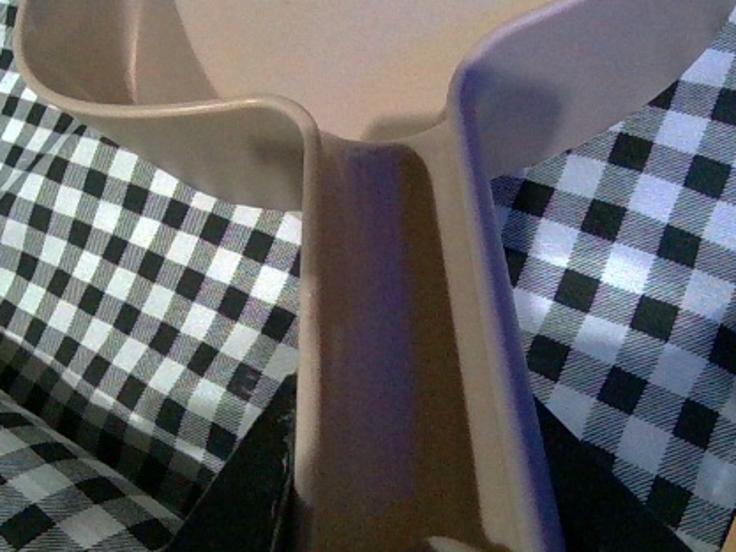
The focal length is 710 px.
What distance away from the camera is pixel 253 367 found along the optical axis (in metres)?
0.22

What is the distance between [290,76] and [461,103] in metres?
0.11

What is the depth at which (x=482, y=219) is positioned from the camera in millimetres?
94

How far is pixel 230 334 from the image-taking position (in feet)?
0.74

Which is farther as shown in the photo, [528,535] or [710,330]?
[710,330]

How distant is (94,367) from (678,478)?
0.18m

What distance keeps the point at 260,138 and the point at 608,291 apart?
9.9 cm

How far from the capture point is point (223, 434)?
0.22 m

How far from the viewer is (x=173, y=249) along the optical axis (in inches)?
9.52

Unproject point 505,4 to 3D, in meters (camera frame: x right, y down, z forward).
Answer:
(0.038, -0.076, 0.194)

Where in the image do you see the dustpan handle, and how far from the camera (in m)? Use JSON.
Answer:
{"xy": [392, 339], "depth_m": 0.102}

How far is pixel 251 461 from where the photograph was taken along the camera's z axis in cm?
7.9

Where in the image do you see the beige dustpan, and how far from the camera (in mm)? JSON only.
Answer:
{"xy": [357, 4], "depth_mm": 209}

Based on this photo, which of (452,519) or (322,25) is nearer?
(452,519)

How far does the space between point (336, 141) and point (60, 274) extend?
18.0 centimetres

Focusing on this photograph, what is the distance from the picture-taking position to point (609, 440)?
17.5cm

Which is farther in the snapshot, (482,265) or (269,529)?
(482,265)

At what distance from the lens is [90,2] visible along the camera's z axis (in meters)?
0.22

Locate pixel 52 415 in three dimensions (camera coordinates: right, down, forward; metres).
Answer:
(-0.112, 0.049, 0.247)
